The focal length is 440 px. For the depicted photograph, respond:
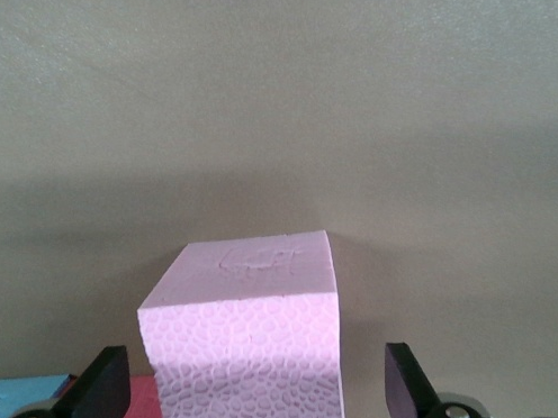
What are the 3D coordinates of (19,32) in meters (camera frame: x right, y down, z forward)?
(-0.104, -0.071, 0.172)

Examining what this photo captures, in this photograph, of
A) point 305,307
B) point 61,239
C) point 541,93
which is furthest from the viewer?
point 61,239

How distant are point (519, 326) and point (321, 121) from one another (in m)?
0.125

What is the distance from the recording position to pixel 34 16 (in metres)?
0.170

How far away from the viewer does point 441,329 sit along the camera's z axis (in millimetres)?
193

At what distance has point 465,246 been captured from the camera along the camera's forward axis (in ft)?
0.602

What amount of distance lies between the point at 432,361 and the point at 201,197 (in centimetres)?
12.6

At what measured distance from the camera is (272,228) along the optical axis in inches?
7.33

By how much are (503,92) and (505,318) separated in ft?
0.319

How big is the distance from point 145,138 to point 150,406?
0.365 ft

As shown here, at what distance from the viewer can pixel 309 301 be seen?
0.124 metres

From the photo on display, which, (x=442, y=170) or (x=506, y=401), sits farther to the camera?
(x=506, y=401)

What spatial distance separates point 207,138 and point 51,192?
0.073 m

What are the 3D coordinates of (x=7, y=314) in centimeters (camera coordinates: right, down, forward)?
(-12.6, 4.9, 20.4)

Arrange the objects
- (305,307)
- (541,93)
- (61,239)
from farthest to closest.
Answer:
(61,239), (541,93), (305,307)

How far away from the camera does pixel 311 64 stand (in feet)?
0.555

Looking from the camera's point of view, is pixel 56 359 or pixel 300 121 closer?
pixel 300 121

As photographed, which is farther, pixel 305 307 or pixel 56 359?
pixel 56 359

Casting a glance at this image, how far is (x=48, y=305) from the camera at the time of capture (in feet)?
0.660

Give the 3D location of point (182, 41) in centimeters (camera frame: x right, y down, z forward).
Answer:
(-3.8, -6.6, 16.9)

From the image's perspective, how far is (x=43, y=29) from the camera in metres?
0.171

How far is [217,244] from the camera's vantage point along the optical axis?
0.605ft

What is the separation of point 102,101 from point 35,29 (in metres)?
0.038
